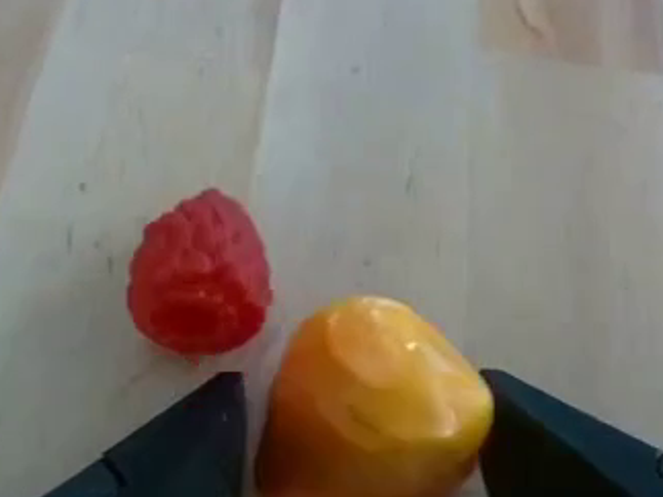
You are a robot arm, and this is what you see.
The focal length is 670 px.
- farther from lens, the wooden table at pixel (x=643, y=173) or the red raspberry-like berry: The wooden table
